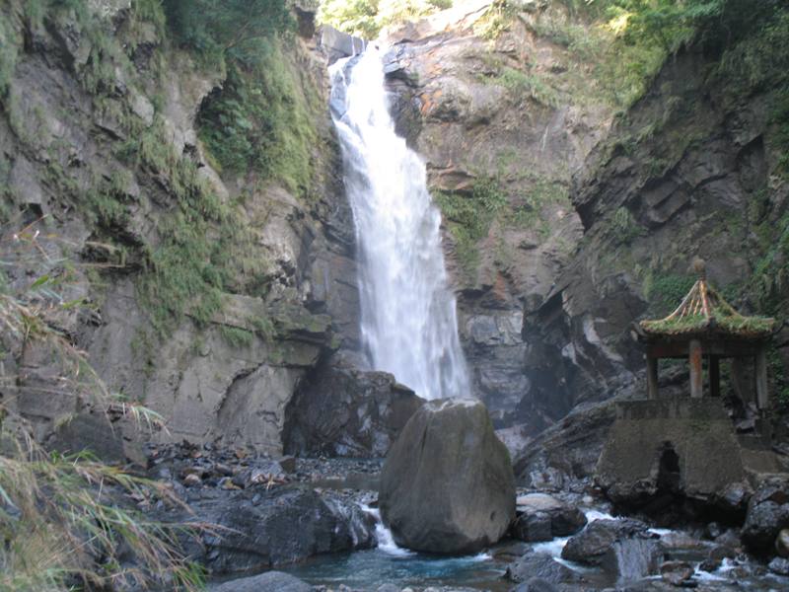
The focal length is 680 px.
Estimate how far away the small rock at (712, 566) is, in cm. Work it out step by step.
Endpoints: (698, 565), (721, 565)
Real size ≈ 26.7 cm
Apparent size = 721 − 698 = 23 px
Depth = focal length × real size / apparent size = 680 × 26.7 / 23 = 789.4 cm
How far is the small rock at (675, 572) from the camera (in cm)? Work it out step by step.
Endpoints: (660, 572), (694, 572)
Real size ≈ 37.6 cm
Apparent size = 694 − 660 = 34 px
Depth = focal length × real size / apparent size = 680 × 37.6 / 34 = 752.0 cm
